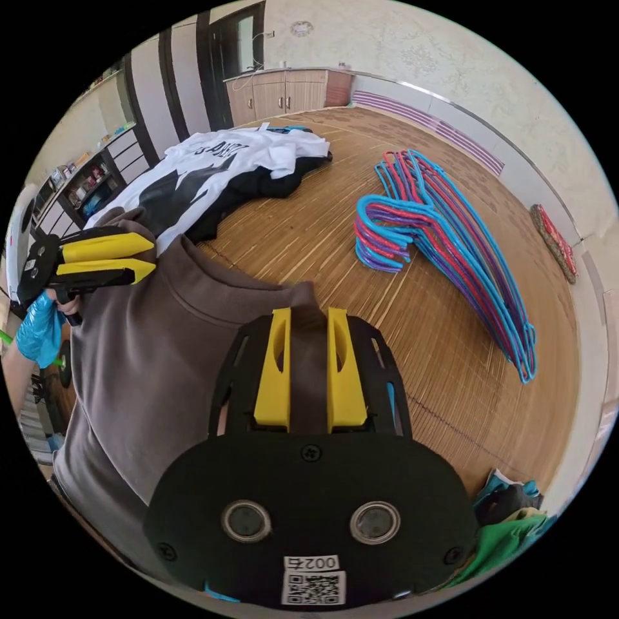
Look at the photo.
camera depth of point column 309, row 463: 42 mm
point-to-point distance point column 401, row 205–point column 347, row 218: 112 mm
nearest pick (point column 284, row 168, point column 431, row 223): point column 431, row 223
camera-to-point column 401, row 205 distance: 174 mm
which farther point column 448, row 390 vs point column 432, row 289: point column 432, row 289
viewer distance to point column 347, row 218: 271 mm
